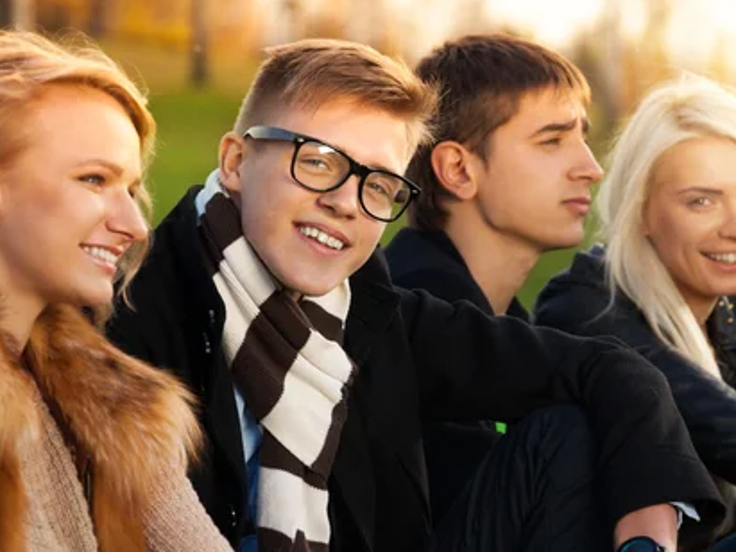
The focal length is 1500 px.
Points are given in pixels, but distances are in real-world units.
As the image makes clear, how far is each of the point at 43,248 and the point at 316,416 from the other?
0.75 meters

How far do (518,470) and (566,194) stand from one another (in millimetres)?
1160

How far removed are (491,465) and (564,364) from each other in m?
0.28

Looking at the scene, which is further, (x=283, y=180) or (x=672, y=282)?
(x=672, y=282)

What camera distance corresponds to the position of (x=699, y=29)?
685 inches

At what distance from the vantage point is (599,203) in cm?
385

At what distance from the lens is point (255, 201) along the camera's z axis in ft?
9.38

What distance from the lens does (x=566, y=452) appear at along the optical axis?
9.26 feet

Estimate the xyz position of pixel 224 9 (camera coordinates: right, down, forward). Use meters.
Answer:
(-1.58, -2.94, 16.65)

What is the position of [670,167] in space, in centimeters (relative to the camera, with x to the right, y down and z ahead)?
(75, -27, 371)

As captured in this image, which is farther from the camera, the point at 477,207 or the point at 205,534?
the point at 477,207

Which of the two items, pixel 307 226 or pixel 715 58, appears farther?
pixel 715 58

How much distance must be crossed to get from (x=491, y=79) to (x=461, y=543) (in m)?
1.41

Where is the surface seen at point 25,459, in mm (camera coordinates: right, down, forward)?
(-484, 260, 2152)

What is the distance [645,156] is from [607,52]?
13371 mm

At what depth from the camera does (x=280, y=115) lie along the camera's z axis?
2902 millimetres

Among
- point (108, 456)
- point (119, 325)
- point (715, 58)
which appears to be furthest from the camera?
point (715, 58)

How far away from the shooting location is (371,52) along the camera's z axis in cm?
300

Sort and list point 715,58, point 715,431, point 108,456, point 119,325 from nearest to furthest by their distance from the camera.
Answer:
point 108,456 → point 119,325 → point 715,431 → point 715,58

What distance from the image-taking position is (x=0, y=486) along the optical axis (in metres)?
2.05

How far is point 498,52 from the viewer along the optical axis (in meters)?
3.87

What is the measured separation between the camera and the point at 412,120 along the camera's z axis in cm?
298

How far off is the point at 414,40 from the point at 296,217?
13242 mm
